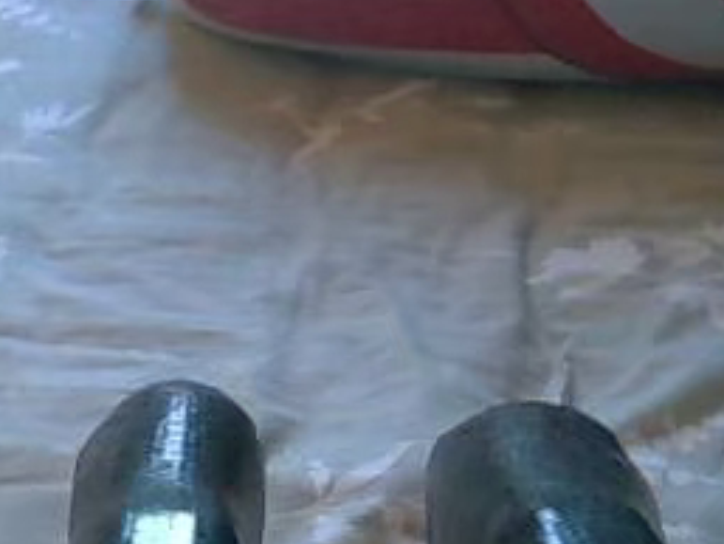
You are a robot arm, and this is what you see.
<question>Can you tell how far the spot at column 119, row 212 is from the camera in centimetres?</question>
<answer>71.2 centimeters</answer>
<question>Estimate depth: the spot at column 421, row 142. I need it in centimetres.</question>
<answer>78.9 centimeters</answer>
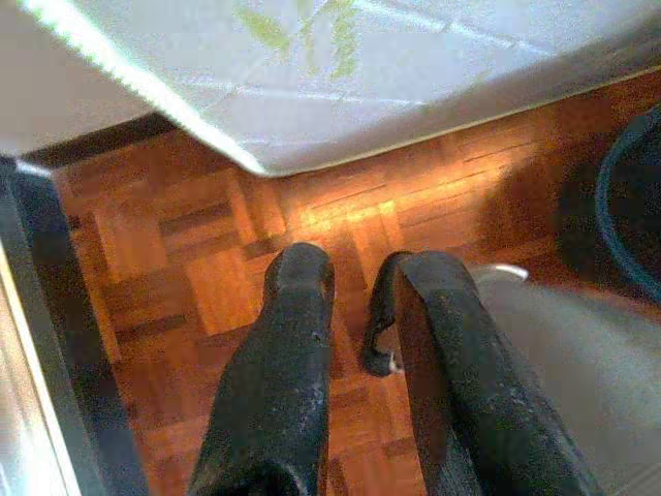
<question>Can you tell how far the spot at column 307, row 178 is from the camera in centimetres?</question>
<answer>64.0 centimeters</answer>
<question>Estimate depth: the spot at column 300, row 345. I need it in centimetres.</question>
<answer>6.3 centimeters</answer>
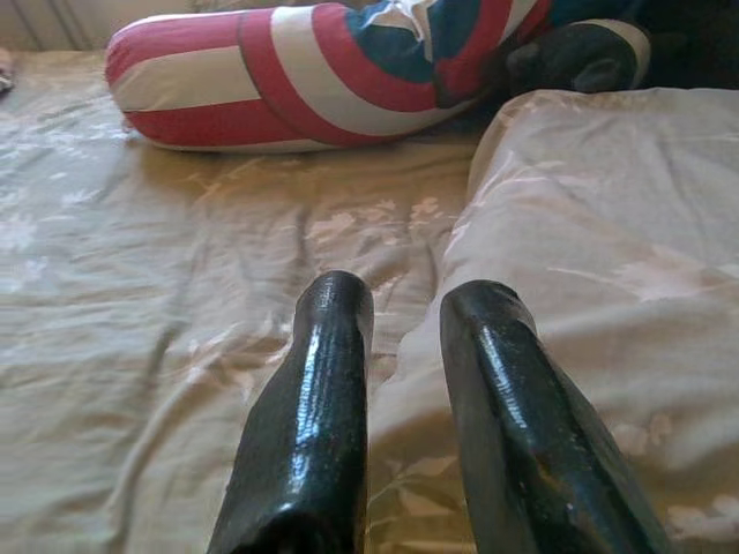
<question>Can you tell how far the spot at column 273, row 144 is from the camera in centimetres?</question>
<answer>71.8 centimeters</answer>
<question>Estimate depth: the spot at column 244, row 216. I need it in centimetres.</question>
<answer>63.0 centimeters</answer>
